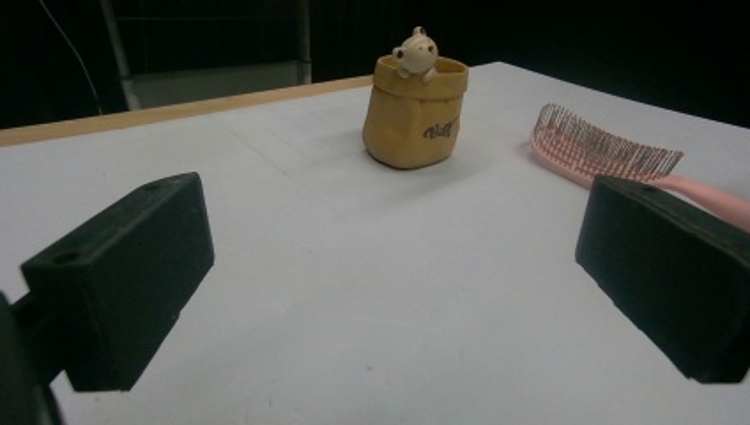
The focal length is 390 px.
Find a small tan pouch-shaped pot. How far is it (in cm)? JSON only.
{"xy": [413, 110], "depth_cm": 29.4}
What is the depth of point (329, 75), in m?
2.35
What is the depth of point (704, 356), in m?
0.06
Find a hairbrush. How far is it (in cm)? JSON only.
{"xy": [611, 151], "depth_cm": 32.5}
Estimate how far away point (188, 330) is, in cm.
17.4
